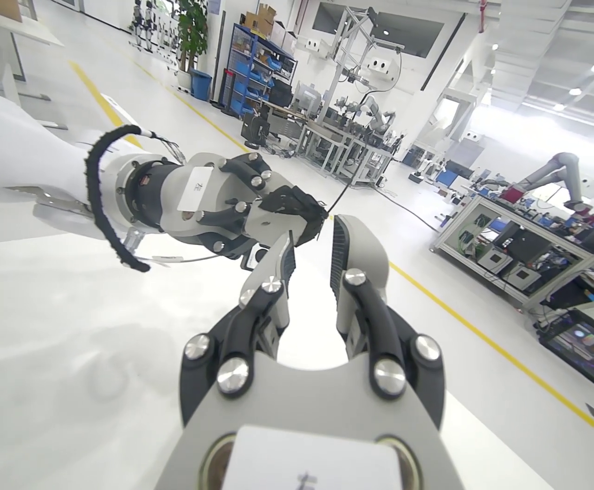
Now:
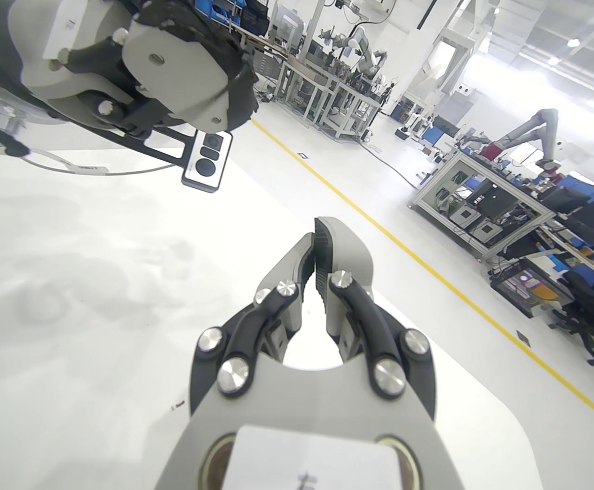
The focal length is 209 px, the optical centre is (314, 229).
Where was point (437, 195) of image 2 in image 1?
[460, 238]
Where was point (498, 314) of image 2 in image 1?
[554, 378]
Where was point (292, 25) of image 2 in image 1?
[311, 97]
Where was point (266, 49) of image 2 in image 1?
[289, 116]
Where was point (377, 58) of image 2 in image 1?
[387, 118]
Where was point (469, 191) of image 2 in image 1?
[495, 233]
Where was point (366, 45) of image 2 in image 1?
[377, 109]
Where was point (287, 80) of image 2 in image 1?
[307, 139]
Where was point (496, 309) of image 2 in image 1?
[551, 371]
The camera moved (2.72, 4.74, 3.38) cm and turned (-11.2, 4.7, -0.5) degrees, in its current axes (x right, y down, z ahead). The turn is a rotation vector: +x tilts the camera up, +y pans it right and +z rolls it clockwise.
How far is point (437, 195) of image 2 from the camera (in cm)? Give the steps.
Match in image 1: (460, 238)
Lens distortion: small
With the camera's turn undone = (460, 238) rotated by (11.2, -4.7, 0.5) degrees = (437, 199)
Shift in y = 199 - 195 = 4 px, too small to triangulate
Estimated depth ≈ 285.3 cm
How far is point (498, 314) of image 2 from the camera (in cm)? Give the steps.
Match in image 1: (554, 378)
Lens distortion: small
With the camera's turn undone = (554, 378) rotated by (11.2, -4.7, 0.5) degrees = (496, 316)
Shift in x = 496 - 498 = -2 px, too small to triangulate
Estimated depth ≈ 204.8 cm
